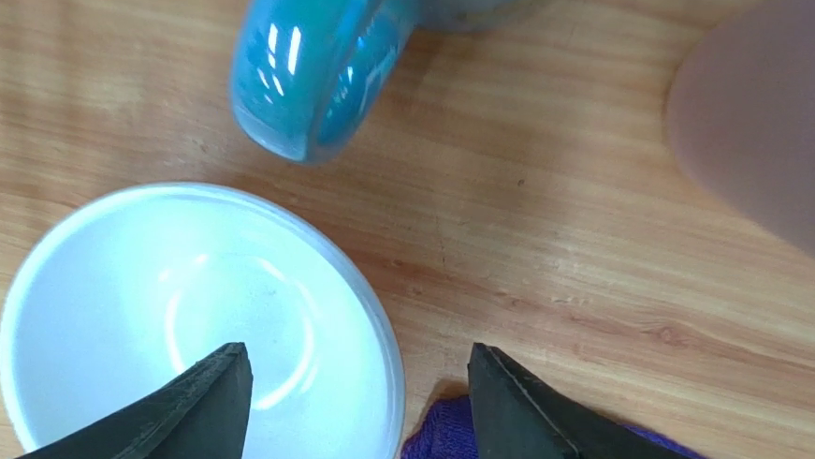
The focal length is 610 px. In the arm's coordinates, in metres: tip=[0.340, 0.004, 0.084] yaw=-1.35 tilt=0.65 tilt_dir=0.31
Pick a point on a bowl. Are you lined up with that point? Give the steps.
Bowl: at (178, 269)
Spot straight below the gripper: (362, 335)
Error right in the image ≈ -0.065 m
Error up in the image ≈ 0.010 m
Image right, in the arm's axes = (cos(yaw), sin(yaw)) = (cos(-1.35), sin(-1.35)) = (0.219, -0.976)
Image up, in the arm's axes = (-sin(yaw), cos(yaw)) = (0.976, 0.219)
Move = error right × image right + error up × image up = -0.065 × (0.219, -0.976) + 0.010 × (0.976, 0.219) = (-0.004, 0.066) m
Target = tip + move = (0.340, 0.004) + (-0.004, 0.066) = (0.336, 0.070) m
Length of the move = √((-0.004)² + 0.066²) = 0.066 m
Lined up (within 0.02 m)? 0.066 ≥ 0.02, so no
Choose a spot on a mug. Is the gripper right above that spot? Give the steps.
Mug: at (341, 4)
Spot straight below the gripper: (362, 335)
Error right in the image ≈ 0.001 m
Error up in the image ≈ 0.073 m
Image right, in the arm's axes = (cos(yaw), sin(yaw)) = (cos(-1.35), sin(-1.35)) = (0.219, -0.976)
Image up, in the arm's axes = (-sin(yaw), cos(yaw)) = (0.976, 0.219)
Move = error right × image right + error up × image up = 0.001 × (0.219, -0.976) + 0.073 × (0.976, 0.219) = (0.071, 0.015) m
Target = tip + move = (0.340, 0.004) + (0.071, 0.015) = (0.411, 0.019) m
Length of the move = √(0.071² + 0.015²) = 0.073 m
Lined up (within 0.02 m)? 0.073 ≥ 0.02, so no
